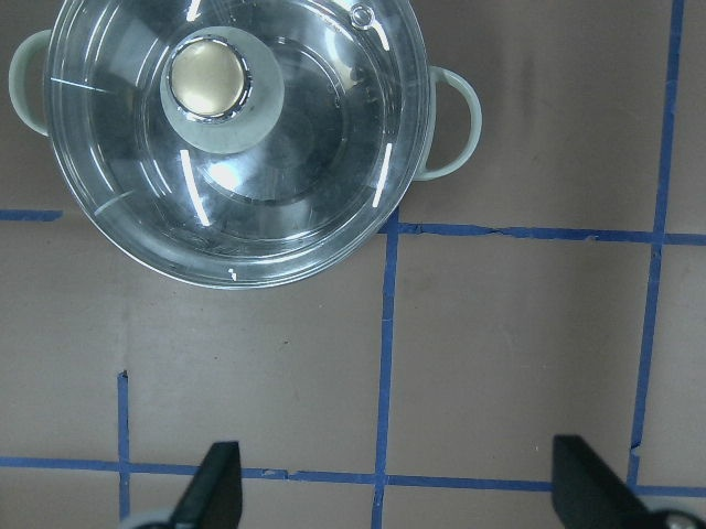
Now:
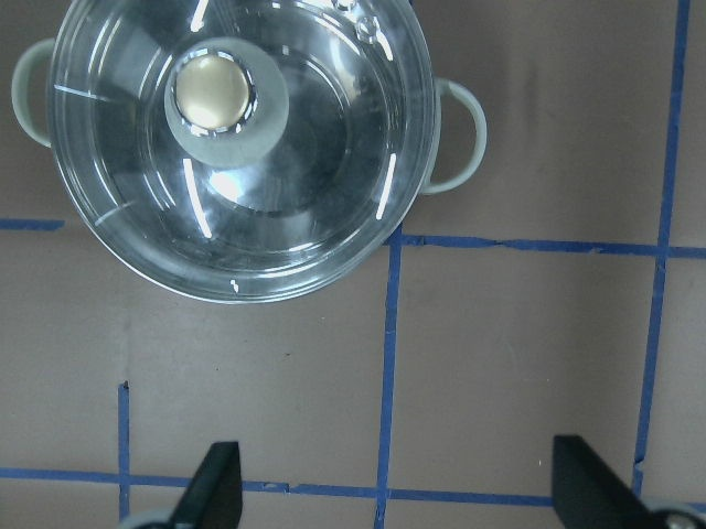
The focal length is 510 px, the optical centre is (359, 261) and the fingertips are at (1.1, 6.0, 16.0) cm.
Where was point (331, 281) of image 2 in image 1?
[328, 266]
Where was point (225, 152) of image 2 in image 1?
[221, 138]
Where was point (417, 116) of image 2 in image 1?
[412, 104]
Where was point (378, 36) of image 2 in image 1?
[374, 26]
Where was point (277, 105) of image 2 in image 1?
[272, 92]
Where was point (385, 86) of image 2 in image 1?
[381, 76]
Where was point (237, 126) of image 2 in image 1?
[232, 112]
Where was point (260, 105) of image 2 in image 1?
[256, 91]
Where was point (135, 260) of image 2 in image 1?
[133, 248]
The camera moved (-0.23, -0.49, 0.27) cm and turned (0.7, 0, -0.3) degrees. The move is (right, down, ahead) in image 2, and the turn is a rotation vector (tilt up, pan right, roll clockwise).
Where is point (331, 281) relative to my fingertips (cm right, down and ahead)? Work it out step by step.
Match in image 1: (328, 266)
Lens distortion: small
Corrected for the turn = (328, 266) rotated by (-0.7, 0, 0.3) degrees = (328, 272)
Shift in y = 272 − 281 = -9 px, too small to triangulate
Depth by eye ≈ 34.0 cm
Right of the camera = (x − centre x) × depth ÷ focal length = (331 − 359) × 34.0 ÷ 510 = -1.9 cm
Down from the camera = (y − centre y) × depth ÷ focal length = (281 − 261) × 34.0 ÷ 510 = 1.3 cm
From the fingertips = (right, down, depth) − fingertips = (-1.9, 1.3, 34.0) − (1.1, 6.0, 16.0) = (-3.0, -4.7, 18.0) cm
Between the fingers? no
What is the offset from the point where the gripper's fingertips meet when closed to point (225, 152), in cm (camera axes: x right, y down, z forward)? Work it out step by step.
Match in image 1: (221, 138)
Lens distortion: small
Corrected for the turn = (221, 138) rotated by (-0.7, 0, 0.3) degrees = (222, 144)
Shift in y = 144 − 152 = -8 px, too small to triangulate
Depth by eye ≈ 26.8 cm
Right of the camera = (x − centre x) × depth ÷ focal length = (225 − 359) × 26.8 ÷ 510 = -7.0 cm
Down from the camera = (y − centre y) × depth ÷ focal length = (152 − 261) × 26.8 ÷ 510 = -5.7 cm
From the fingertips = (right, down, depth) − fingertips = (-7.0, -5.7, 26.8) − (1.1, 6.0, 16.0) = (-8.1, -11.7, 10.8) cm
Between the fingers? no
